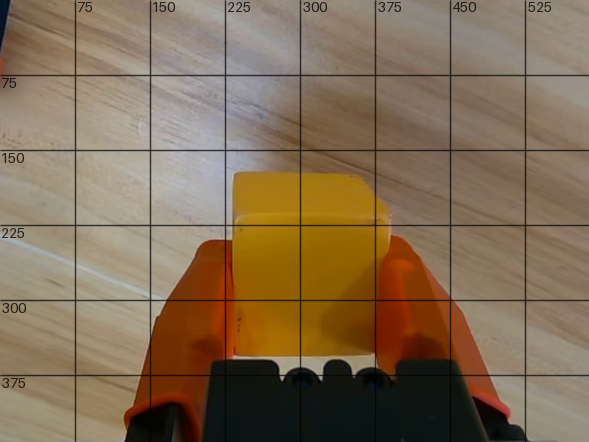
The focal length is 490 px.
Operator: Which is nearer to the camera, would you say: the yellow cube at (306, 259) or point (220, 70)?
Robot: The yellow cube at (306, 259)
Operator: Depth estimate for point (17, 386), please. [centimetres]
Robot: 25.9 cm
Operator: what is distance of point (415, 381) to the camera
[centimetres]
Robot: 7.8 cm
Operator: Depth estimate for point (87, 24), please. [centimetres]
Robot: 18.8 cm
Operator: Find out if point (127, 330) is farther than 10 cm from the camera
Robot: Yes
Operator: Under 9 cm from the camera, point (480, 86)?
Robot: No
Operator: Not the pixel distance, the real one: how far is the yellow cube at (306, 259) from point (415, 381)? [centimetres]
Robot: 5.2 cm
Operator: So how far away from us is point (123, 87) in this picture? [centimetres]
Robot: 19.7 cm
